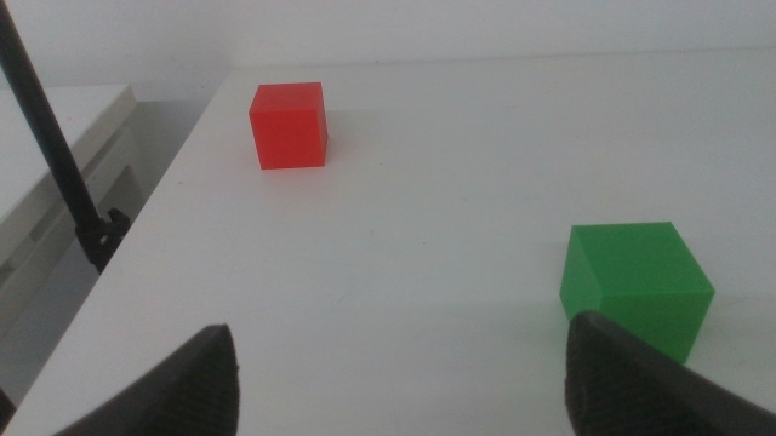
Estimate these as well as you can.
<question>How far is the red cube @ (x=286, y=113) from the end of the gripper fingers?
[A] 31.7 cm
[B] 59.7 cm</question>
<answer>[A] 31.7 cm</answer>
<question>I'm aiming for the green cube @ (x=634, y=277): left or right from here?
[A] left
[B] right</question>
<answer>[B] right</answer>
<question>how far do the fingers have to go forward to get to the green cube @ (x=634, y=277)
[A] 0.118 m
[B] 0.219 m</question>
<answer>[A] 0.118 m</answer>
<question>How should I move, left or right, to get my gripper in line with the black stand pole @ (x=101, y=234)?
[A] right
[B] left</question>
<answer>[B] left</answer>
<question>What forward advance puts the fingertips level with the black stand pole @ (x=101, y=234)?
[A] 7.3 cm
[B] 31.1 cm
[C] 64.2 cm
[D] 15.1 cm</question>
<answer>[B] 31.1 cm</answer>
